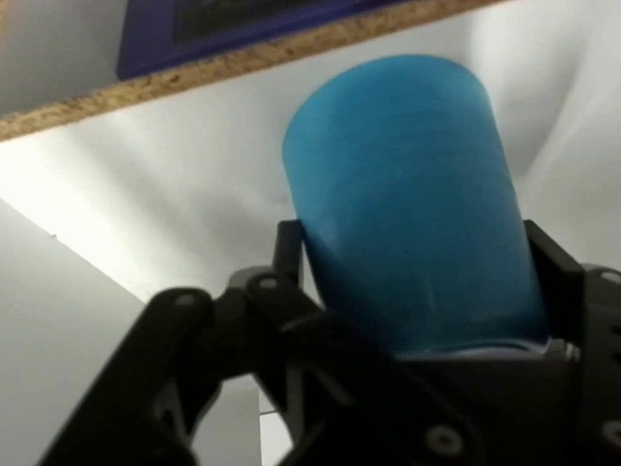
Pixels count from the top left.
Measured from the camera, the cup near (408, 181) is 125 millimeters away.
The camera is separated from point (251, 156) by 160 millimeters.
Point (372, 30) appears at a camera distance of 127 millimeters.
A straight line from point (420, 43) to the cup near (408, 181) would be 39 millimeters long.
